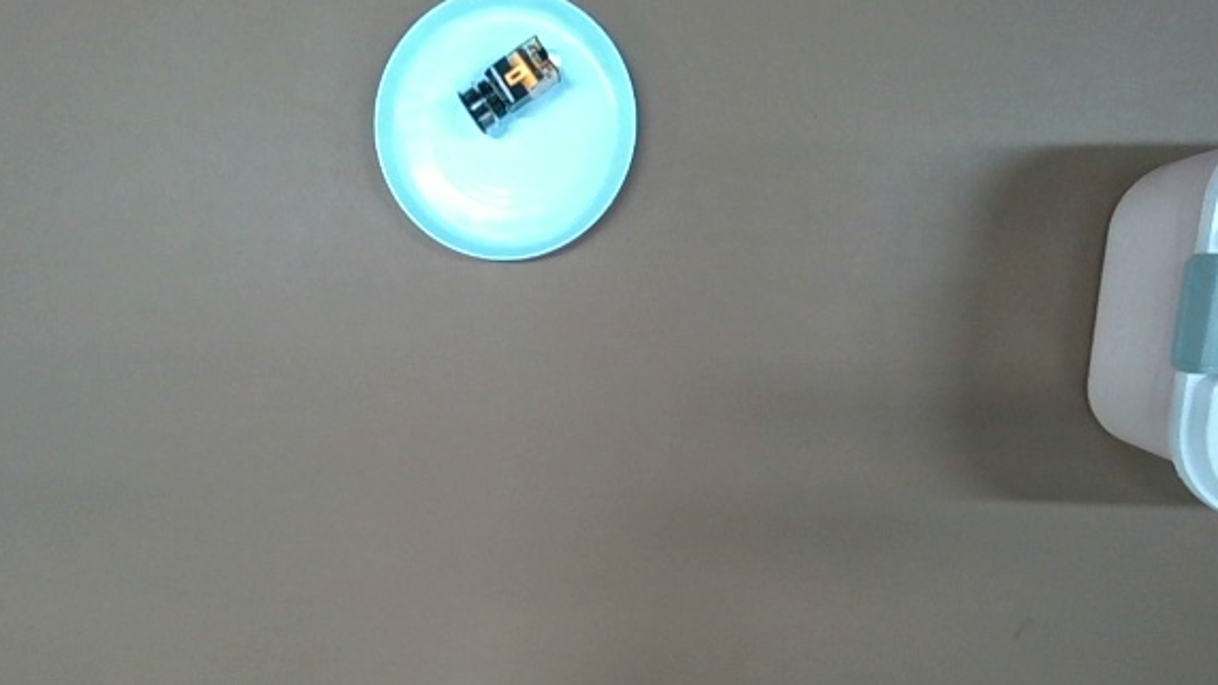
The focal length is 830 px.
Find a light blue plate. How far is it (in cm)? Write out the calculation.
Position in the image: (515, 195)
Edges: (376, 122), (634, 122)
Span in the image = 634 − 376 = 258 px
Real span ≈ 18.3 cm
Depth = focal length × real span ÷ span in the image = 830 × 18.3 ÷ 258 = 58.9 cm
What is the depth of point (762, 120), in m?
0.58
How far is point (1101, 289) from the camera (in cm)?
57.7
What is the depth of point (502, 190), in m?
0.60
